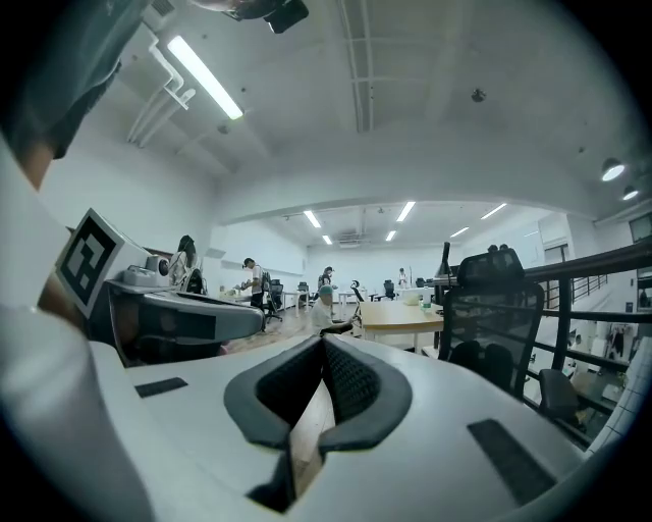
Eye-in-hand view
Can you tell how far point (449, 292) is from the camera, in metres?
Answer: 0.70
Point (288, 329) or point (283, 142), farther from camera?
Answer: point (288, 329)
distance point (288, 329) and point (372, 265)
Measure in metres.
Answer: 3.63
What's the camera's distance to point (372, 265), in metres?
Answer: 5.40
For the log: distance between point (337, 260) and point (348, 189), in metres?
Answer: 3.78
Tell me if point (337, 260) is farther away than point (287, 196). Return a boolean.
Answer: True
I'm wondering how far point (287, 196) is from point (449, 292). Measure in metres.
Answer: 2.29
